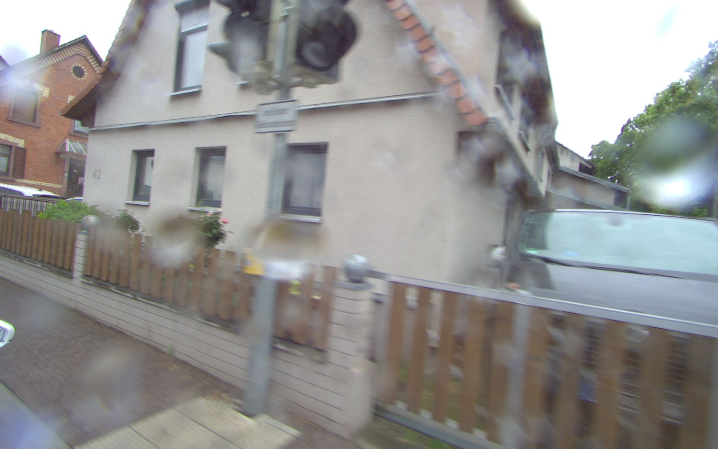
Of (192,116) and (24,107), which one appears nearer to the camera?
(192,116)

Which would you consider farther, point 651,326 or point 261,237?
point 261,237

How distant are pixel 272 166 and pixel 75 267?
2684 millimetres

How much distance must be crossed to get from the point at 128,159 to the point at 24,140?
58.5ft

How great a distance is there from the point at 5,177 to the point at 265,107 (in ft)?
77.7

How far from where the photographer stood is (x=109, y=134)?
7.62 metres

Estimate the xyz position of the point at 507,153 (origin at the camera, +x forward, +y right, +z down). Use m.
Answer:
(4.42, 1.76, -0.93)

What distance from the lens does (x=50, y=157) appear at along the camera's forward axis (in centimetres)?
2010

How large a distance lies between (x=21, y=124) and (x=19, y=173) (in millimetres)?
2401

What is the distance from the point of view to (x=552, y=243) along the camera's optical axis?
2.38 metres

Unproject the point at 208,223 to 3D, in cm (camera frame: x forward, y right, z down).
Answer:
(482, -198, -13)

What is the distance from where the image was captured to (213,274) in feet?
16.0

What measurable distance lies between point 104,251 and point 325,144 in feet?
9.47

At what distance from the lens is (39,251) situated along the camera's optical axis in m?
5.16

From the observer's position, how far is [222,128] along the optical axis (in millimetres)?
5839

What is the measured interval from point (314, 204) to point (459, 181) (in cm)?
1980

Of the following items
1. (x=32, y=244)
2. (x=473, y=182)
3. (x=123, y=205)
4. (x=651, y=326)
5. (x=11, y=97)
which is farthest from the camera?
(x=11, y=97)

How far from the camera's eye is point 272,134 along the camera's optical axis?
2619 mm

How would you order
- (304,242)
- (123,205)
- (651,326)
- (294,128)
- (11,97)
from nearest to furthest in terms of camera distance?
(651,326), (294,128), (304,242), (123,205), (11,97)

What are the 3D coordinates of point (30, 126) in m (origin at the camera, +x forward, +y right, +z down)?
(19.23, -17.21, -5.42)

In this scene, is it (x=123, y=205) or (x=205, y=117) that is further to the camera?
(x=123, y=205)

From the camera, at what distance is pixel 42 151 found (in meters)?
19.8

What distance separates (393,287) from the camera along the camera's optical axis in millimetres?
4159
